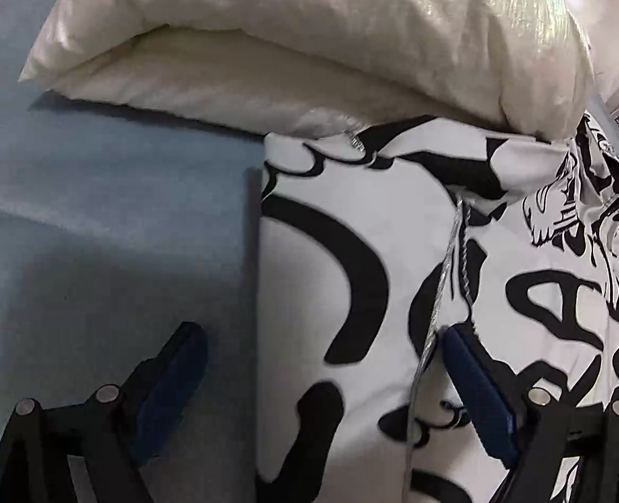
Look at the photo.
Which is further into the scene, the surface at (142, 126) or the surface at (359, 496)? Tell me briefly. The surface at (142, 126), by depth.
Estimate the camera's range to the blue bed sheet at (56, 209). Use centimeters. No need to be exact. Answer in a sentence. It's 9 centimeters away.
Distance of the cream puffy coat at (301, 11) from the lens, in centimeters? No need to be exact. Tell me briefly. 7 centimeters.
